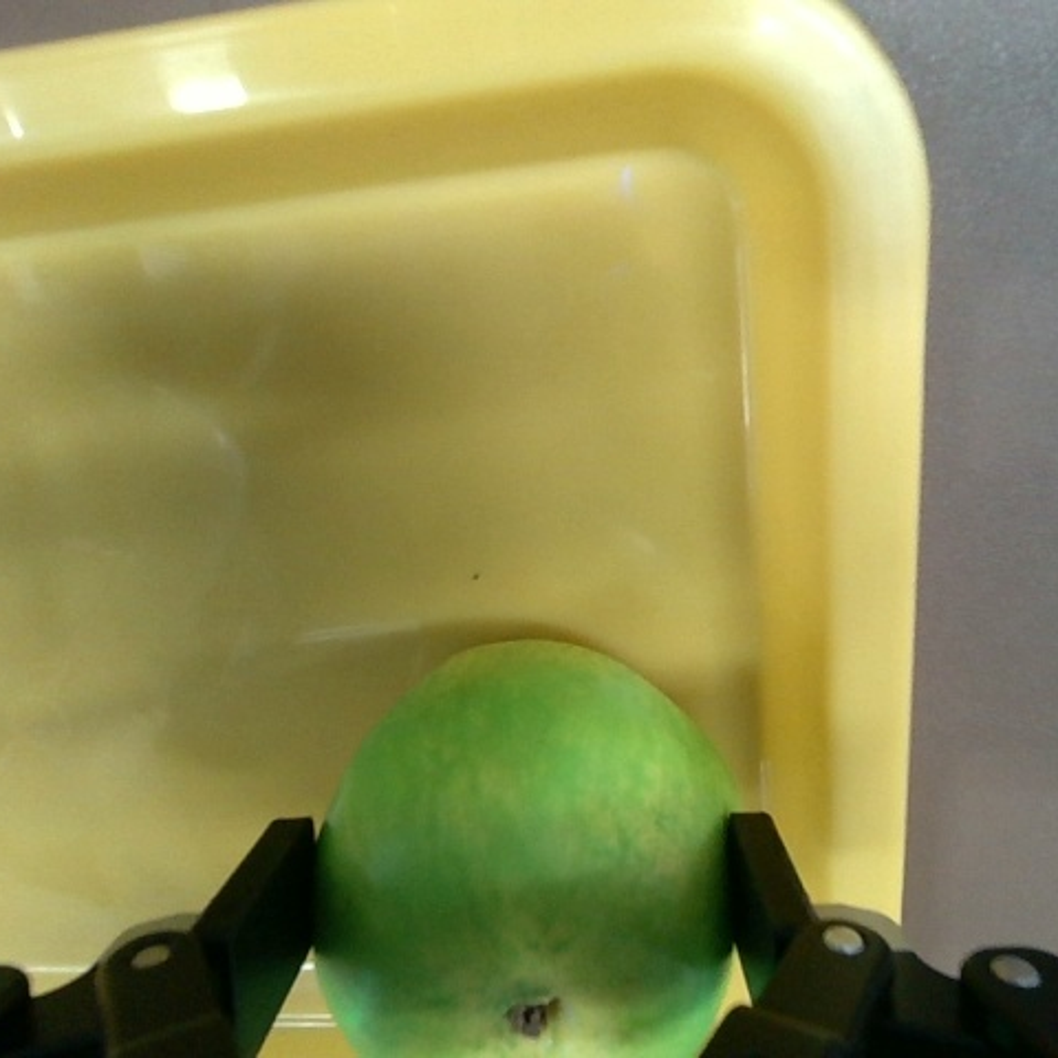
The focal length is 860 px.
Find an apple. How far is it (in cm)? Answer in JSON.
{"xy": [527, 838], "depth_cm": 13.1}
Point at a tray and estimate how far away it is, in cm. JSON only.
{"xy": [840, 441], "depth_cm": 12.9}
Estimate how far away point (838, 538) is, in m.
0.135
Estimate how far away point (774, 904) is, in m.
0.120
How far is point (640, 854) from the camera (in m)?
0.134
